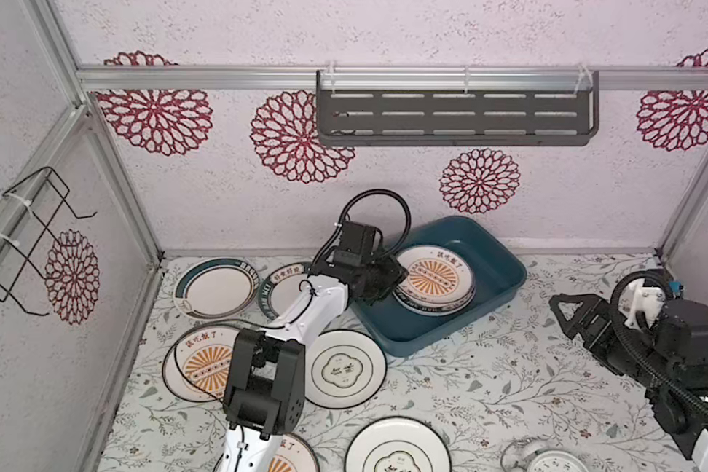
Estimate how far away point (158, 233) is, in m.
1.244
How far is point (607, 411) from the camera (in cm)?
98.7
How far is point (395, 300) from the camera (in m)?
1.122
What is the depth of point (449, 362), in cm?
106.0
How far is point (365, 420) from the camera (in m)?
0.974
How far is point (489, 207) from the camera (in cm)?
121.7
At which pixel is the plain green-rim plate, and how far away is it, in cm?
(212, 286), 117.8 cm
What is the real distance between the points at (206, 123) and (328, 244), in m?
0.363
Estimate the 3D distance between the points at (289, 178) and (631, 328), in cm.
74.2
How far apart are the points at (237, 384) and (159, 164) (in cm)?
62.1
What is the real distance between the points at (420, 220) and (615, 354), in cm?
65.5
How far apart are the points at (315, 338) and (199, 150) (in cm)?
54.1
